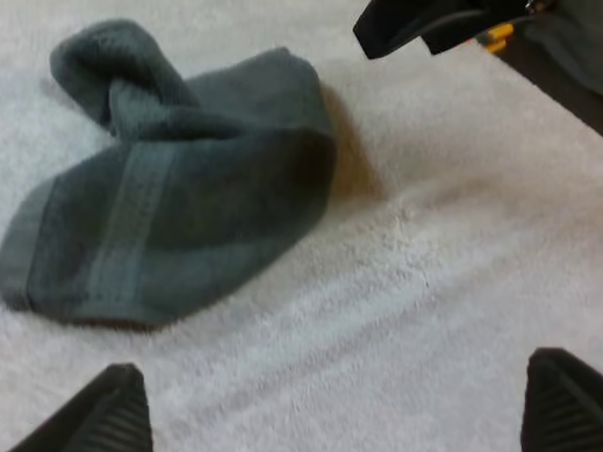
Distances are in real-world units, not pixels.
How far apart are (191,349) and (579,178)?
15.42 inches

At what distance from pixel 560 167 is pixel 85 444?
23.30 inches

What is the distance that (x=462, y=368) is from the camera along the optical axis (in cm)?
42.3

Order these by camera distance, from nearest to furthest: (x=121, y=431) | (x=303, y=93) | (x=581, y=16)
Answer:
(x=121, y=431) < (x=303, y=93) < (x=581, y=16)

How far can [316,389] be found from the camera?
15.07 inches

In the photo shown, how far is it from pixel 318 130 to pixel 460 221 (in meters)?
0.125

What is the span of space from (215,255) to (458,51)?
0.406 m

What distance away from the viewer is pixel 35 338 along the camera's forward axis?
35.8 cm

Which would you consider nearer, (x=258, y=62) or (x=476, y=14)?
(x=476, y=14)

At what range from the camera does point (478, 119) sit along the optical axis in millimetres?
634

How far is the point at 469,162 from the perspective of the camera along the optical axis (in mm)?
581

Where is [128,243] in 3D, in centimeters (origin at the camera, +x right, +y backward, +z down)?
(-9.6, -39.3, 1.0)

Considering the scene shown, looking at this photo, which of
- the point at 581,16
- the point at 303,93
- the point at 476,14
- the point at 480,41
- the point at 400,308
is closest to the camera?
the point at 476,14

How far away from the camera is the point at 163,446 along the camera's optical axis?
0.336m

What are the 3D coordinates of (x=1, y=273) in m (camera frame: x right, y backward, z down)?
(-0.156, -0.373, 0.025)

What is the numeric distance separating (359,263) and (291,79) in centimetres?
15.4

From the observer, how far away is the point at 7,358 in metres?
0.347

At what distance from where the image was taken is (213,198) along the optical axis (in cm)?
42.5

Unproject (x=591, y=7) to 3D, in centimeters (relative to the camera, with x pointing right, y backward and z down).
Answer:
(51.2, -125.5, -38.5)

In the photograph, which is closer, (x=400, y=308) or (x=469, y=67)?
(x=400, y=308)

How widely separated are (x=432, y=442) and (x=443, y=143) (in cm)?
28.2

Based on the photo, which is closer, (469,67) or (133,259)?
(133,259)

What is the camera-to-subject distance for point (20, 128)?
462 mm
